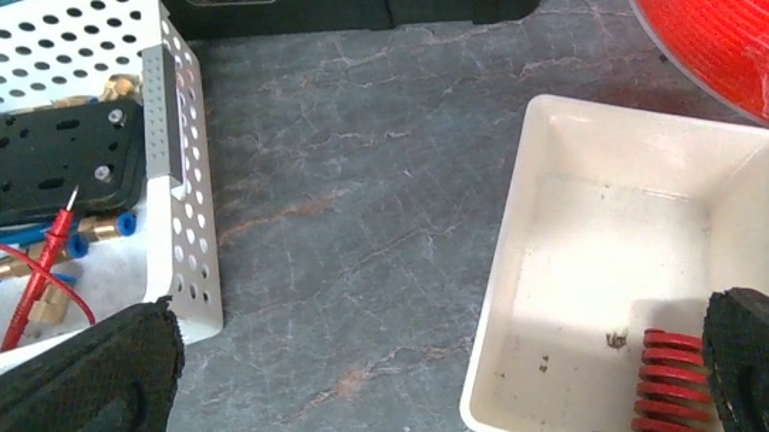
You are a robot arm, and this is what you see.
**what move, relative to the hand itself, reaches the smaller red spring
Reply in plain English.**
10.6 cm to the right, 13.9 cm down and 8.8 cm forward, gripper frame.

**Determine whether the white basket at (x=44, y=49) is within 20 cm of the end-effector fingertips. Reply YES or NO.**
NO

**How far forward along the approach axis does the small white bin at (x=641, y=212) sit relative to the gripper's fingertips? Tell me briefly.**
Roughly 18.1 cm.

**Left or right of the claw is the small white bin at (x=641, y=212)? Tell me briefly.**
That's right.

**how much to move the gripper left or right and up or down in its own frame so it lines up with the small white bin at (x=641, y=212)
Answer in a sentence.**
Move the gripper 11.7 cm to the right and 9.9 cm down.

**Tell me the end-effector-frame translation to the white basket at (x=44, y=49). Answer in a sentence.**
The gripper should go 24.0 cm to the left, 3.6 cm down and 26.4 cm forward.

